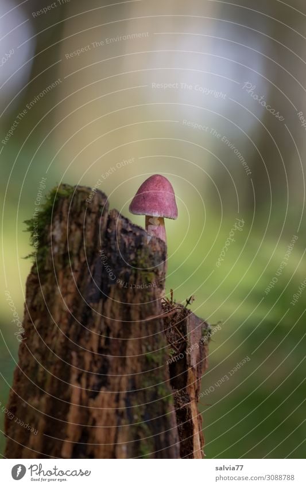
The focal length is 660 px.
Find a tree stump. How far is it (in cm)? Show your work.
Pixel: (103, 343)
Opposite edges: (80, 187), (117, 458)
Size in the image = √((117 − 80)² + (458 − 187)²) = 274 px
Actual size ≈ 15.5 cm
Depth = focal length × actual size ÷ size in the image = 660 × 15.5 ÷ 274 = 37.3 cm
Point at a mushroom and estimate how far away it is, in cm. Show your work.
Pixel: (155, 205)
Opposite edges: (154, 174), (157, 236)
Size in the image = √((157 − 154)² + (236 − 174)²) = 62 px
Actual size ≈ 4.5 cm
Depth = focal length × actual size ÷ size in the image = 660 × 4.5 ÷ 62 = 47.9 cm
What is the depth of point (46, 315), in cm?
38.2
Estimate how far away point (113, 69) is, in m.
0.632
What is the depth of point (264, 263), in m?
0.613
